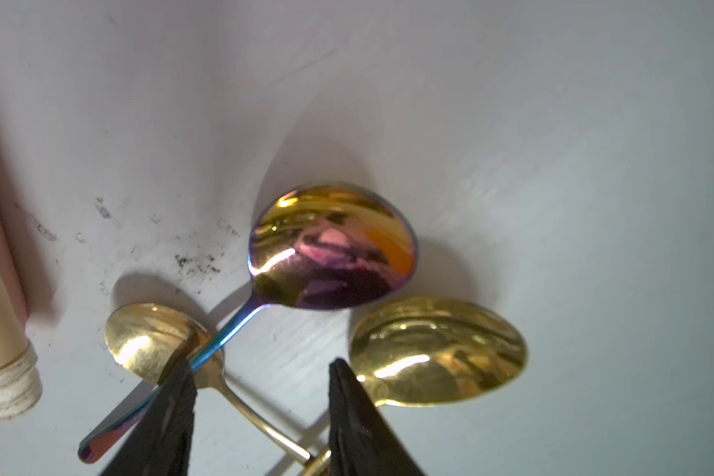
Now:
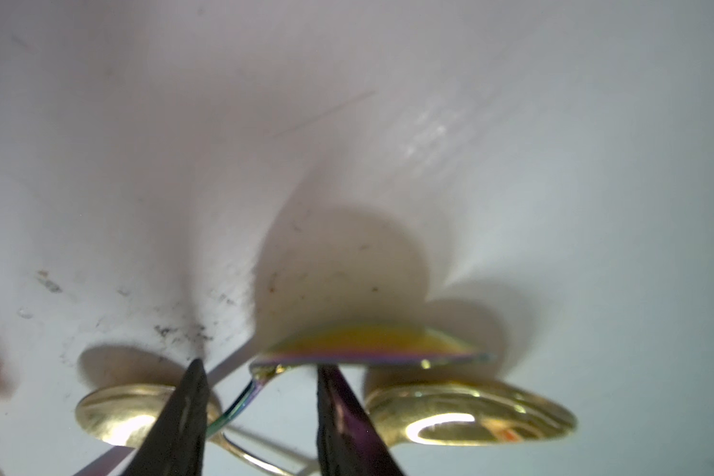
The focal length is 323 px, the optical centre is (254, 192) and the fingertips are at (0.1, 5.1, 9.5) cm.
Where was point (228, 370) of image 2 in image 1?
[230, 309]
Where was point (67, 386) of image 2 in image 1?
[101, 316]
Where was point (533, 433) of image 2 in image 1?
[490, 373]
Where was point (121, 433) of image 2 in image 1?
[133, 347]
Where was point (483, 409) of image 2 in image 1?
[446, 345]
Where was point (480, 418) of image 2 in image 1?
[443, 356]
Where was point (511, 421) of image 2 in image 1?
[471, 355]
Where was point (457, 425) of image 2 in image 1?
[424, 367]
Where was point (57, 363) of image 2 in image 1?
[97, 291]
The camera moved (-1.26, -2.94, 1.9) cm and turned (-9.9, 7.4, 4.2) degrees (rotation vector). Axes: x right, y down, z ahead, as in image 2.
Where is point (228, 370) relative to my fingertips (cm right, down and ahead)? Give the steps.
Match in image 1: (230, 309)
Lens distortion: small
Corrected for the turn = (230, 309) rotated by (9.9, -7.4, -4.2) degrees = (196, 253)
Parallax in y = 253 − 370 = -117 px
Pixels from centre = 253 − 192 = 61 px
Depth = (focal length × move down − pixels from centre × move ahead) ÷ parallax = (323 × (-2.94) − 61 × 1.9) ÷ (-117) = (-949.62 − 115.9) ÷ (-117) = -1065.52 ÷ (-117) = 9.1 cm
Right of the camera ≈ -0.7 cm
Down from the camera ≈ 4.7 cm
Offset = (right, down, depth) − fingertips = (-0.7, 4.7, 9.1) − (0.1, 5.1, 9.5) = (-0.8, -0.4, -0.4) cm
Is that point where the fingertips would close? yes
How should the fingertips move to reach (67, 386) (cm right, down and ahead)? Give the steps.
Match in image 1: (101, 316)
Lens distortion: small
Corrected for the turn = (101, 316) rotated by (9.9, -7.4, -4.2) degrees = (64, 274)
Parallax in y = 274 − 386 = -112 px
Pixels from centre = 274 − 192 = 82 px
Depth = (focal length × move down − pixels from centre × move ahead) ÷ parallax = (323 × (-2.94) − 82 × 1.9) ÷ (-112) = (-949.62 − 155.8) ÷ (-112) = -1105.42 ÷ (-112) = 9.9 cm
Right of the camera ≈ -5.8 cm
Down from the camera ≈ 5.6 cm
Offset = (right, down, depth) − fingertips = (-5.8, 5.6, 9.9) − (0.1, 5.1, 9.5) = (-5.9, 0.5, 0.4) cm
Is that point where the fingertips would close? no
